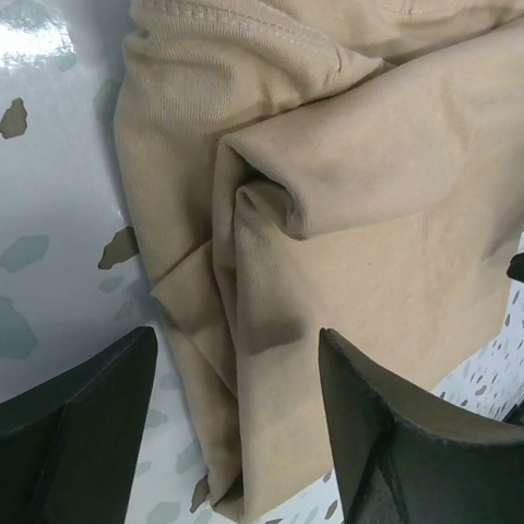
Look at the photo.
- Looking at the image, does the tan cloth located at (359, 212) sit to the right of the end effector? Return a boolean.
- True
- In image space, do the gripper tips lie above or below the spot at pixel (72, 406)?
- Above
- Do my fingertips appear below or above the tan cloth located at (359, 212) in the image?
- Below
